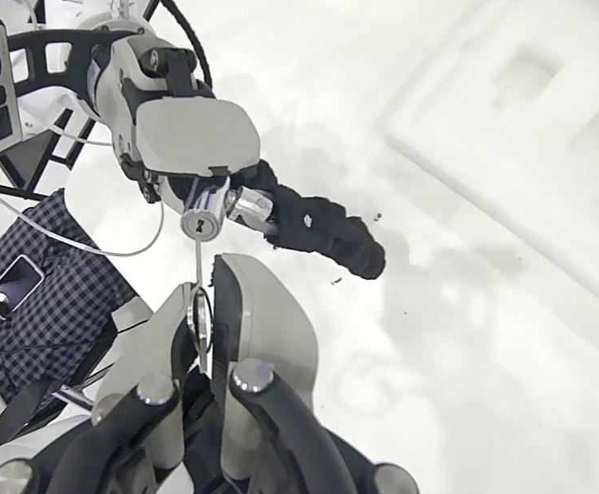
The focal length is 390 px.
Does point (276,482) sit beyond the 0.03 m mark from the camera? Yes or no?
yes
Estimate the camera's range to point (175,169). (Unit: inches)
Somewhere near 7 in.
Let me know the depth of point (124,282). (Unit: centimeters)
Close to 72 cm.
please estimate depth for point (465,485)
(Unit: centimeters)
Somewhere near 39 cm.
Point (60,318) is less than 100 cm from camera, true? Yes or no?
yes
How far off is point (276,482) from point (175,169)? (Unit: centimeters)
I'd say 14 cm.
